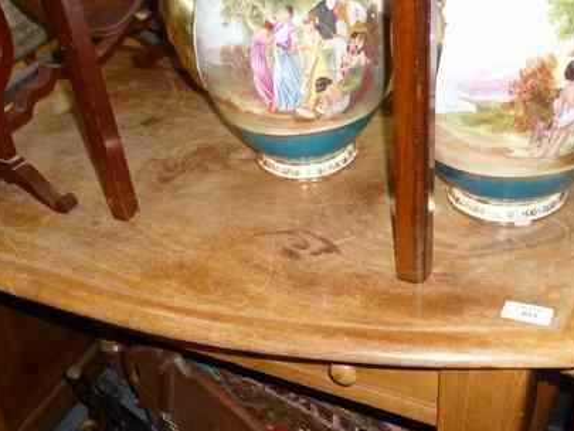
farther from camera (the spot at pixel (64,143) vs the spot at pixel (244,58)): the spot at pixel (64,143)
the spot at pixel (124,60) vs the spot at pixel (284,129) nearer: the spot at pixel (284,129)
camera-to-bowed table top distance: 1.57 meters
